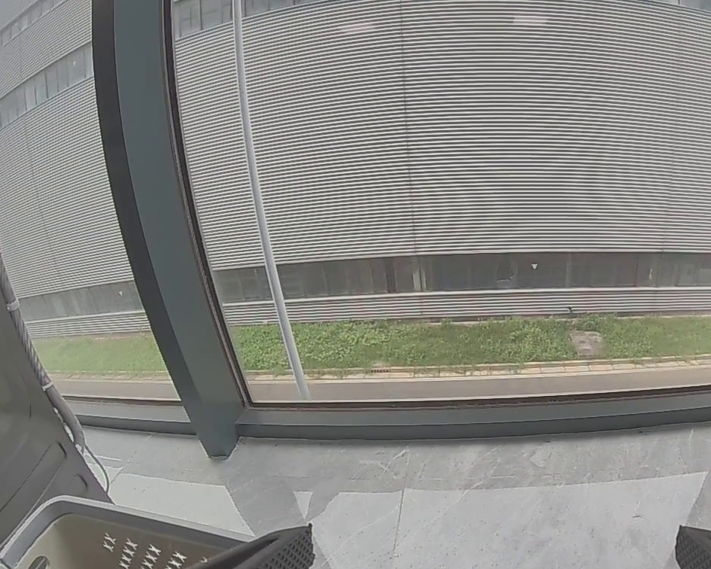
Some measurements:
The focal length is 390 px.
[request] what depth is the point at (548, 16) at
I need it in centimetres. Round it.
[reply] 60
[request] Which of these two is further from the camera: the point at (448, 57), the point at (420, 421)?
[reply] point at (420, 421)
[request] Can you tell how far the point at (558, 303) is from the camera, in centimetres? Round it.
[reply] 78
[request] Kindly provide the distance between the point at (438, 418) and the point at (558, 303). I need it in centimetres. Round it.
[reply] 39
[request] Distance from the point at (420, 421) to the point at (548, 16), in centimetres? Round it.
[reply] 91
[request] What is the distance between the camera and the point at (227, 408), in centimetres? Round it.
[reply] 100
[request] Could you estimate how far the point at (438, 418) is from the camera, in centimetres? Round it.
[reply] 89
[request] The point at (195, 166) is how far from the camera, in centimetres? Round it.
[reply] 89
